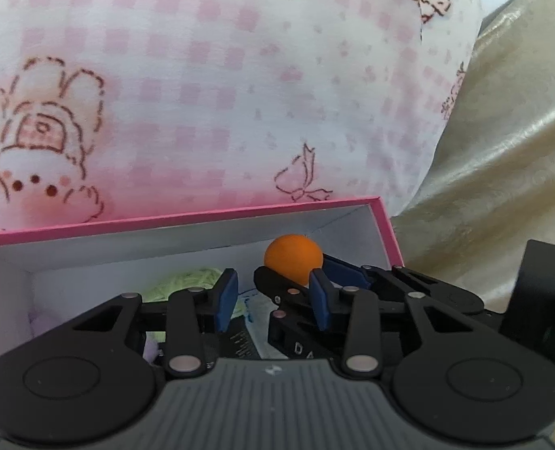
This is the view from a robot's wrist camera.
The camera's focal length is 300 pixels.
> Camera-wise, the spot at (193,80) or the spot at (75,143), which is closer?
the spot at (75,143)
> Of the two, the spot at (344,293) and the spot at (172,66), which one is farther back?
the spot at (172,66)
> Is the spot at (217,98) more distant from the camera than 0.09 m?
yes
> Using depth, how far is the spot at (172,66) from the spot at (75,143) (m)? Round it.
around 0.08 m
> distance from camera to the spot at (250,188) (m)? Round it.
around 0.24 m
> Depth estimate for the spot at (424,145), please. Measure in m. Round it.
around 0.33 m
